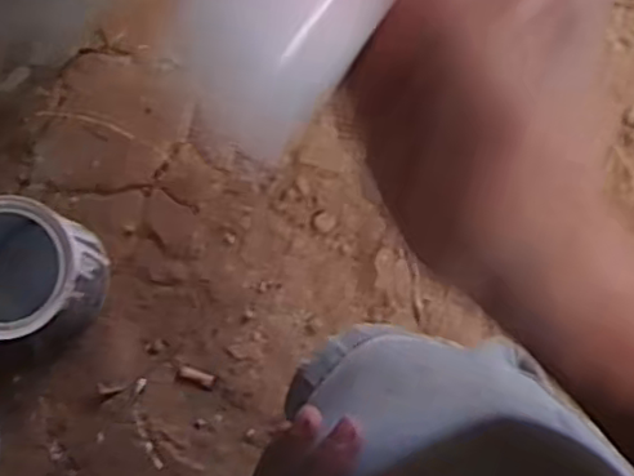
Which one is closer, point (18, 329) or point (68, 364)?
point (18, 329)

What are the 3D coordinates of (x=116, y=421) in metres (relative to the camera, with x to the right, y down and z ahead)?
(-0.190, 0.173, 0.750)

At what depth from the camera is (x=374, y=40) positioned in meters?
0.192

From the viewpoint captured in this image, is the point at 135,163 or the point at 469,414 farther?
the point at 135,163

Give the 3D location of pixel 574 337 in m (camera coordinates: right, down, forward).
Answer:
(0.077, 0.030, 0.242)

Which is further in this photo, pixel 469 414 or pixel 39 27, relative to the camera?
pixel 39 27

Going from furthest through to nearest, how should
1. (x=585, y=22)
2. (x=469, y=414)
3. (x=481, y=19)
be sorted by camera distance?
1. (x=469, y=414)
2. (x=585, y=22)
3. (x=481, y=19)

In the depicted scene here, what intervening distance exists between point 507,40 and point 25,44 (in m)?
0.498

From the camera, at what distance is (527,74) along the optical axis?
0.614ft

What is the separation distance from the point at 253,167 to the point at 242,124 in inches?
1.68

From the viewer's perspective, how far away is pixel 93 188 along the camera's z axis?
76.7cm

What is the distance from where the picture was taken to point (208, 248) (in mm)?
770

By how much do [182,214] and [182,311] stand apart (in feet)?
0.307

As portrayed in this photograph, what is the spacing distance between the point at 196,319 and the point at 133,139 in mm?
185

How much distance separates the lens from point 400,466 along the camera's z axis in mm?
332

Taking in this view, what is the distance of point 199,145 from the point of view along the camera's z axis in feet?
2.536

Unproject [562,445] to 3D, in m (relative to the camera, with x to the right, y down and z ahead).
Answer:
(0.113, 0.096, 0.370)

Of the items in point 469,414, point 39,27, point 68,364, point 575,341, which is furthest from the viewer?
point 68,364

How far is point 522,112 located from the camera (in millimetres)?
187

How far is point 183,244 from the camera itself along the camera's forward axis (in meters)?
0.766

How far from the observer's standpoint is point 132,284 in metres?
0.760

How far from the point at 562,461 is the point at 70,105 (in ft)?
1.936

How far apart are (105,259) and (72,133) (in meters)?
0.134
